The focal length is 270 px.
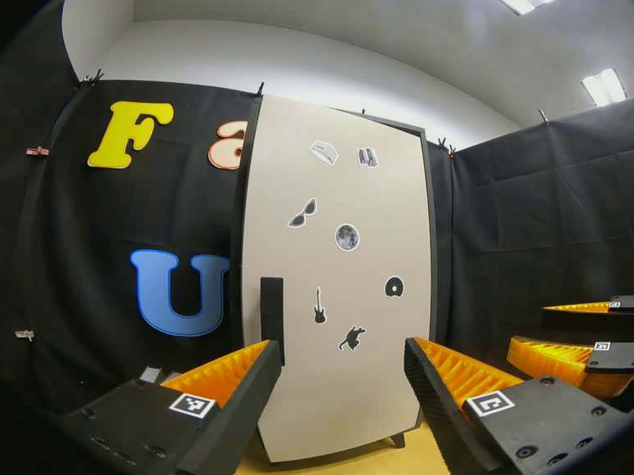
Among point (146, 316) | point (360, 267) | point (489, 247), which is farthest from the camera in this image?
point (489, 247)

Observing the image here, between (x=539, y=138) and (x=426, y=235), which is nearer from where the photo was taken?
(x=426, y=235)

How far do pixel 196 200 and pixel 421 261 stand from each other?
759 millimetres

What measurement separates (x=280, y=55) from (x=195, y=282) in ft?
4.175

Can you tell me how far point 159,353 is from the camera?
2.387ft

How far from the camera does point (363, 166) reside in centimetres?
49.9

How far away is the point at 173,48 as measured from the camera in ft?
2.898

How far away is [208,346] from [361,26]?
1986 millimetres

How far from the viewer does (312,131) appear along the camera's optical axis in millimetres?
476

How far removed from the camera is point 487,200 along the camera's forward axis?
1.083 metres

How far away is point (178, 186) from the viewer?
0.841 meters

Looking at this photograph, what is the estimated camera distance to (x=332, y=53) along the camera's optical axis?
3.800 feet

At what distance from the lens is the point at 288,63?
1065mm

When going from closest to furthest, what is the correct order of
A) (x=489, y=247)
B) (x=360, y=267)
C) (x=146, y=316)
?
(x=360, y=267) → (x=146, y=316) → (x=489, y=247)

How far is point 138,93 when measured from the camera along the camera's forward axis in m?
0.779

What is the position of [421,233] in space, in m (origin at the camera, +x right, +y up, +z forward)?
(0.217, 0.007, 0.517)

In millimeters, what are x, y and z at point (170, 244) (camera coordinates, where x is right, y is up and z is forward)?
(-502, -34, 811)

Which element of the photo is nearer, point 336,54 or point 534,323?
point 534,323

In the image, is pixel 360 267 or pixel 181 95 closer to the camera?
pixel 360 267

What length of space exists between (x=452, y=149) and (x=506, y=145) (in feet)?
1.092

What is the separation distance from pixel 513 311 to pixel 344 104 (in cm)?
134.7

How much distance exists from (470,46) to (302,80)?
1128 millimetres

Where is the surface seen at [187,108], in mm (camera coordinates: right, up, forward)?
(-544, 577, 865)
